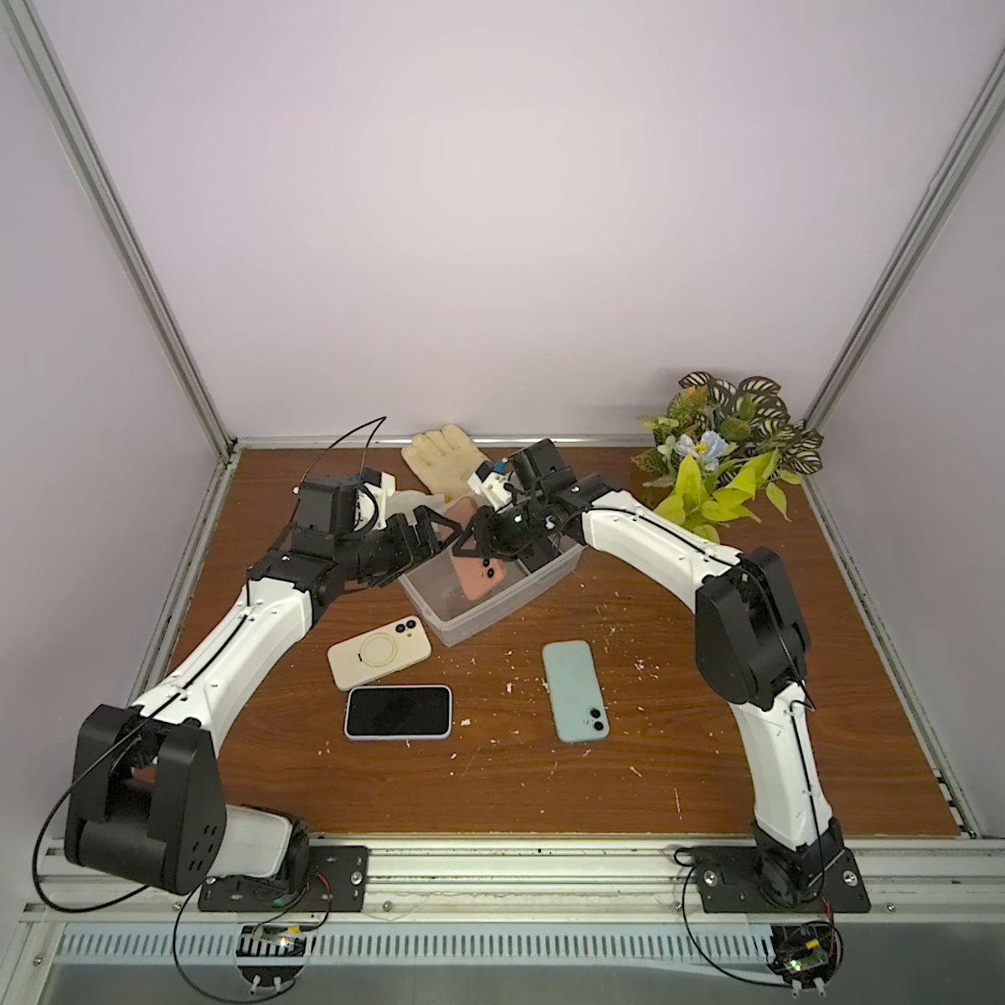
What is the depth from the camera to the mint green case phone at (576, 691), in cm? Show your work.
Real span ≈ 14.8 cm
Edges: (567, 641), (586, 741)
Apparent span = √((586 − 567)² + (741 − 641)²) = 102 px
Focal length ≈ 610 px
Depth = focal length × real span ÷ apparent span = 610 × 14.8 ÷ 102 = 88.5 cm
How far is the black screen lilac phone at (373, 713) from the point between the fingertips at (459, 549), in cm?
27.1
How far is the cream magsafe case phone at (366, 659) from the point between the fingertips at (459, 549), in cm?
22.1
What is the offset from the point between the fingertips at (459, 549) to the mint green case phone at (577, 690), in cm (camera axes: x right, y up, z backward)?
17.6, -20.7, 2.2
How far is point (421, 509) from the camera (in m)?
0.755
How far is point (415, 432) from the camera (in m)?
1.233
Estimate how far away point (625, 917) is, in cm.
72.9
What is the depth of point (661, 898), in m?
0.742
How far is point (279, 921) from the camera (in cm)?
72.9
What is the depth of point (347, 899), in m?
0.738
